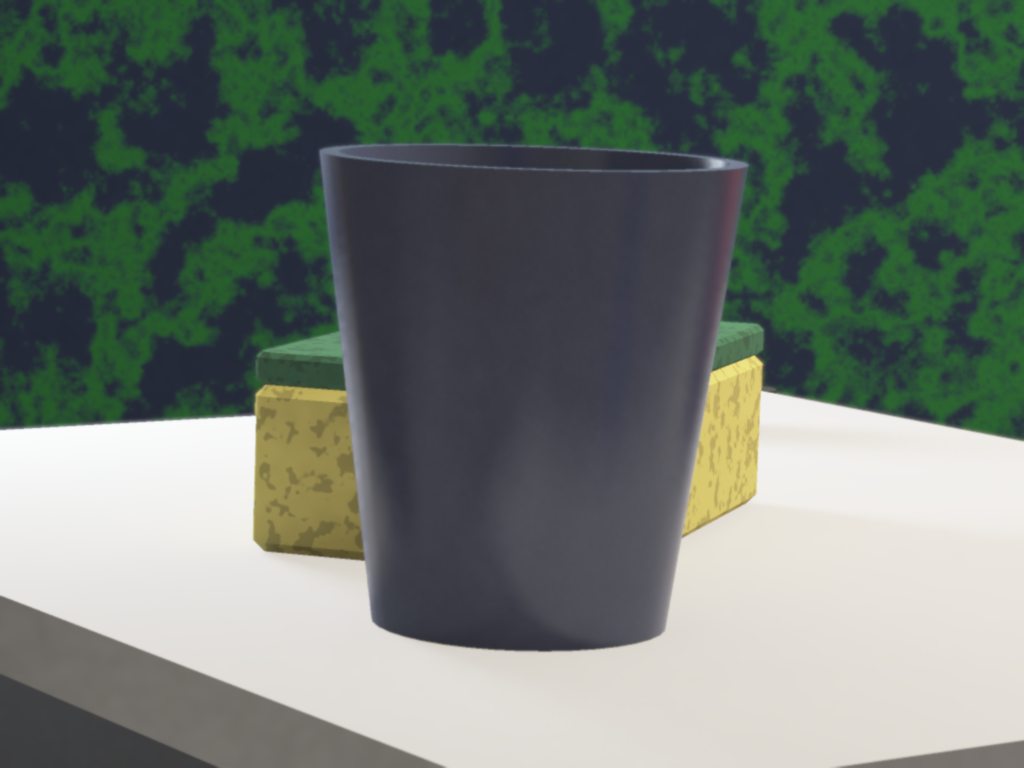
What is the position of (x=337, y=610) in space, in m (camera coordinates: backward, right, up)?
(-0.550, -0.029, -0.038)

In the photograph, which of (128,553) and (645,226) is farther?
(128,553)

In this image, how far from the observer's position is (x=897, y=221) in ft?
14.03

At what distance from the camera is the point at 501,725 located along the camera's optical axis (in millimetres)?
470

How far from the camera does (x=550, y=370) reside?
510mm

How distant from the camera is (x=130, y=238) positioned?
455.0 centimetres

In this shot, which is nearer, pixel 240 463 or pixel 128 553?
pixel 128 553

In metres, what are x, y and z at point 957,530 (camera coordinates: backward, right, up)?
(-0.652, 0.088, -0.029)

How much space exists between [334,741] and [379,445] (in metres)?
0.07

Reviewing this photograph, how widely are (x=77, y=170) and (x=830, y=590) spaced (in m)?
4.04

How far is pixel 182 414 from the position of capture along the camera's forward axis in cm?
456.0

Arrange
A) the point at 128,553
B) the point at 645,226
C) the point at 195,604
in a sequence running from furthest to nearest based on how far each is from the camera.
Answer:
the point at 128,553
the point at 195,604
the point at 645,226

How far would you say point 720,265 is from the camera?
1.724ft

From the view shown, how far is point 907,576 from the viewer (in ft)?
1.97

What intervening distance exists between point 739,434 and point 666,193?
156 millimetres

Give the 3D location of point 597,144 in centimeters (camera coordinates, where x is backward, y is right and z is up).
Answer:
(-436.6, 11.3, 31.6)

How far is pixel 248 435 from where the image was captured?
2.461 ft

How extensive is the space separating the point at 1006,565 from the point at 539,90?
12.430 feet

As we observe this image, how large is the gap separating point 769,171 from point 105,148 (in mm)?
925

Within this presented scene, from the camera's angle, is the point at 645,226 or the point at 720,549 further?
the point at 720,549

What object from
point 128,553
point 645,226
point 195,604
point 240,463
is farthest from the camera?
point 240,463

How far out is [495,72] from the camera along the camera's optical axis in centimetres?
439.1

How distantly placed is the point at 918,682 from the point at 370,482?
3.65 inches
